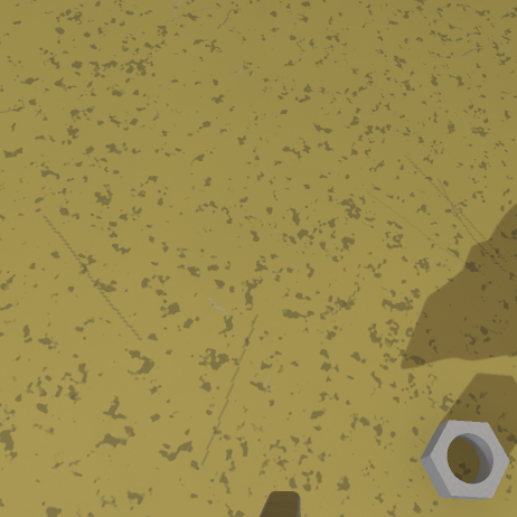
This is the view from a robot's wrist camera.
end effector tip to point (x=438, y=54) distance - 168 mm
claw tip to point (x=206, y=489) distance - 63 mm
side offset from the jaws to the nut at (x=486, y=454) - Right 20 mm
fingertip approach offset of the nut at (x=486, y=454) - 37 mm
